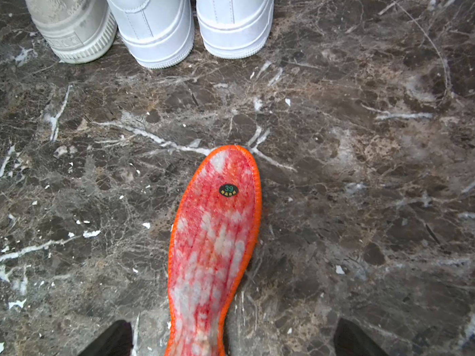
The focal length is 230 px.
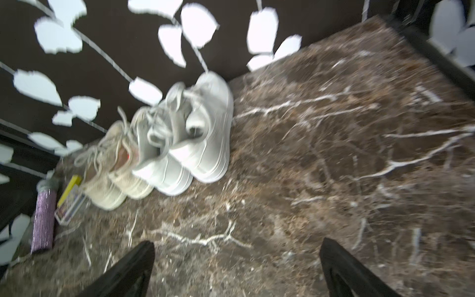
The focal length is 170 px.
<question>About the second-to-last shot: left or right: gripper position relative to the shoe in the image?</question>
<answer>Right</answer>
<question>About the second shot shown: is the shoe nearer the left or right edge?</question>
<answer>Left</answer>
